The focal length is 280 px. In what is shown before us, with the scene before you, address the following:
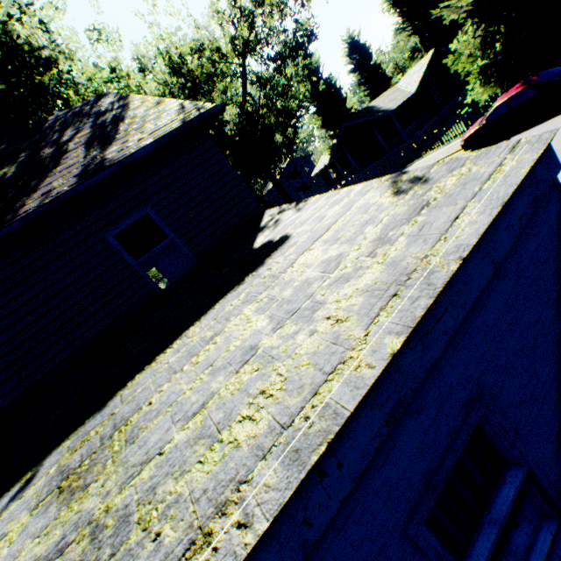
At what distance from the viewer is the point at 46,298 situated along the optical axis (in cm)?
504

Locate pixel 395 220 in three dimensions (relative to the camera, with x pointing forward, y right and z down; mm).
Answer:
(2650, 1089, -567)

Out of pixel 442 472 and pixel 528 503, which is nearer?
pixel 442 472

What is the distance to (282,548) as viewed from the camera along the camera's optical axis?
49.8 inches

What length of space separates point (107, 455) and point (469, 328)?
2887 millimetres

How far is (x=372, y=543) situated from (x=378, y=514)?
14cm

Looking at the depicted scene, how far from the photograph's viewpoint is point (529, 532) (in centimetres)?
238

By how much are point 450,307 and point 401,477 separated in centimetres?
106

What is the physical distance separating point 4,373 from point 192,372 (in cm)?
455

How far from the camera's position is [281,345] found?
2.08 meters

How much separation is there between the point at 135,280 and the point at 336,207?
4.17m

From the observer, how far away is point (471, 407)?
191cm

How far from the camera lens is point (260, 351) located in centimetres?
217

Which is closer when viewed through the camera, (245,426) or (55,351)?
(245,426)

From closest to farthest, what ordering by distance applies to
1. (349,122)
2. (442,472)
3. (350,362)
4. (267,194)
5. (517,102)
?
(350,362), (442,472), (517,102), (349,122), (267,194)

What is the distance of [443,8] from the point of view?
33500mm

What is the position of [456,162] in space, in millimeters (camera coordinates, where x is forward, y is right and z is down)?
(2926, 1833, -1230)

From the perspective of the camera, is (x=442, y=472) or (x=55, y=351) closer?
(x=442, y=472)

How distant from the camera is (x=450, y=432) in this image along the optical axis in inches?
71.3

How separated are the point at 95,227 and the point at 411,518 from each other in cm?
623

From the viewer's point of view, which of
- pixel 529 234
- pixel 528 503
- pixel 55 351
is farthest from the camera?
pixel 55 351

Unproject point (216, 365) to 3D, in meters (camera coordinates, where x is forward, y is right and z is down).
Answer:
(2.36, -0.53, 0.72)

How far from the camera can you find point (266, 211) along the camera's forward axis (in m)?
6.73
